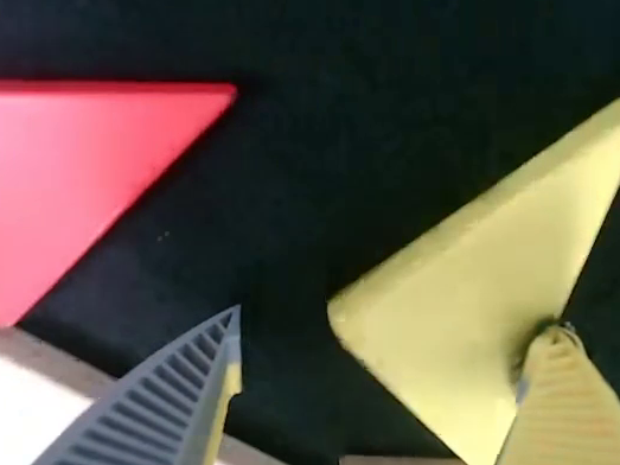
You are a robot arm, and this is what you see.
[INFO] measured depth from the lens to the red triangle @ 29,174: 9 cm
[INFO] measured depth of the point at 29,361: 11 cm
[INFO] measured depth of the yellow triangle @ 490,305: 12 cm
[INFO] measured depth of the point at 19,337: 11 cm
